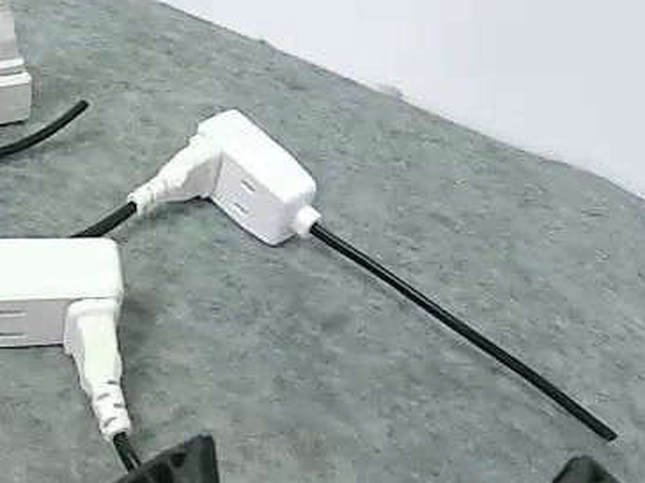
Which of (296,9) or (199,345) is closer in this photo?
(199,345)

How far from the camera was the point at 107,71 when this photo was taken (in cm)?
36.0

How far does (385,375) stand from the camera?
268mm

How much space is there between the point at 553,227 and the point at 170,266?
18.1 cm

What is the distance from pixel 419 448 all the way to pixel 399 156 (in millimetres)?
164

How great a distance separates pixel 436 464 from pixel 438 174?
16.3cm

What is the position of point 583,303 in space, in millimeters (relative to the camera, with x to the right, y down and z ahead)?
(106, 26, 330)

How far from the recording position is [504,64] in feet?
1.344

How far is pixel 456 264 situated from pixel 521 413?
73 millimetres

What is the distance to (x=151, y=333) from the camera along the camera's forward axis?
25.1 cm

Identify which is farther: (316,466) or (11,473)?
(316,466)

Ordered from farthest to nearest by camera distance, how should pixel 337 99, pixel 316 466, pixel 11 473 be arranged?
1. pixel 337 99
2. pixel 316 466
3. pixel 11 473

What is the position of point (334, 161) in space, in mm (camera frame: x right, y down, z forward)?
(5, -35, 355)

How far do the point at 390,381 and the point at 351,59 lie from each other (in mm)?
211

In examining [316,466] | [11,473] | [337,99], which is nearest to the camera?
[11,473]

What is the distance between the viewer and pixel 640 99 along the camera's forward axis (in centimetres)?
40.4

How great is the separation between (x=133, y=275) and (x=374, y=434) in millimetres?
96

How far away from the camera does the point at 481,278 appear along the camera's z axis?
1.060ft

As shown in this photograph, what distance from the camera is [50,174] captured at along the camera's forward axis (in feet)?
0.978

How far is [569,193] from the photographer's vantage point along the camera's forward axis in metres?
0.392

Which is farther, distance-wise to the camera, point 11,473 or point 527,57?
point 527,57

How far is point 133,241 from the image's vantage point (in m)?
0.280

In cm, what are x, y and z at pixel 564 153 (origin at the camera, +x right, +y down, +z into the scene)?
(12.3, -4.5, 41.9)
